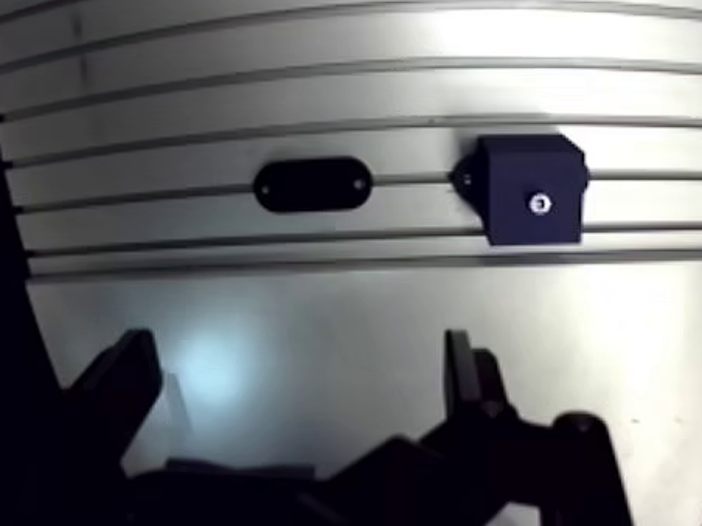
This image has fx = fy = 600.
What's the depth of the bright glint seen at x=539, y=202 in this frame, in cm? 43.5 centimeters
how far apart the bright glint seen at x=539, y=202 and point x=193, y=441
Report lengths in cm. 46.1 centimeters
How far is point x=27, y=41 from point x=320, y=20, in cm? 29.5 centimeters
